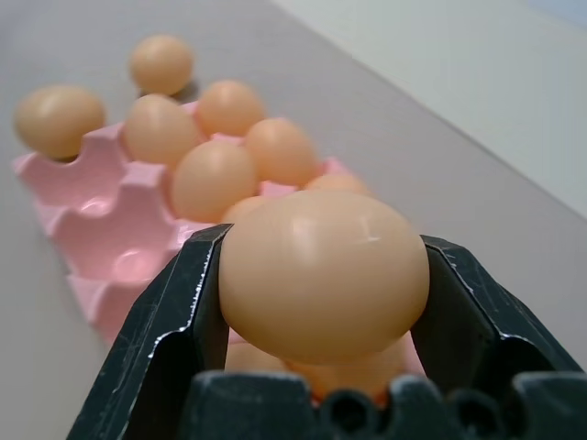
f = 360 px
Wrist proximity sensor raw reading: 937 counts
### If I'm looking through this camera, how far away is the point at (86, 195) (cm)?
19.6

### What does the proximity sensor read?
The wrist proximity sensor reads 937 counts.

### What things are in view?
Eggs, a tray and gripper fingers.

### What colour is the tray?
Pink.

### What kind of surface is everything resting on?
Everything rests on a plain, light grey surface.

